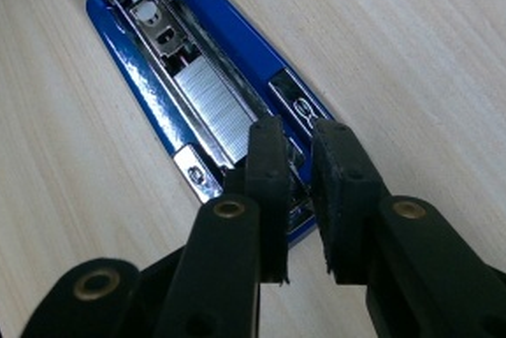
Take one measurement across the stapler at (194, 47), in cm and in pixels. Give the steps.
True size ≈ 5.2 cm
Endpoints: (136, 97), (236, 11)
Size in the image = √((236 - 136)² + (97 - 11)²) = 132 px
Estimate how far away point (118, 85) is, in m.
0.17
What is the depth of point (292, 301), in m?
0.14
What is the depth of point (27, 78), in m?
0.18
